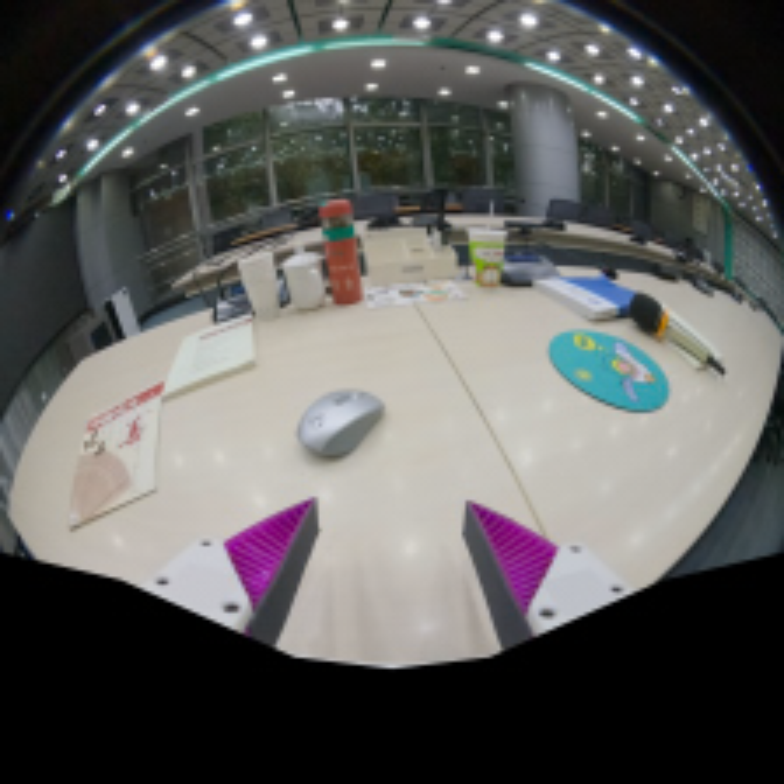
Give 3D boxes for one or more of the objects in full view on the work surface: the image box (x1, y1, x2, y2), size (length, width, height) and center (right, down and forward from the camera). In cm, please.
- silver computer mouse: [298, 388, 385, 458], [8.5, 5.1, 3.5], [-5.1, 3.3, 30.7] cm

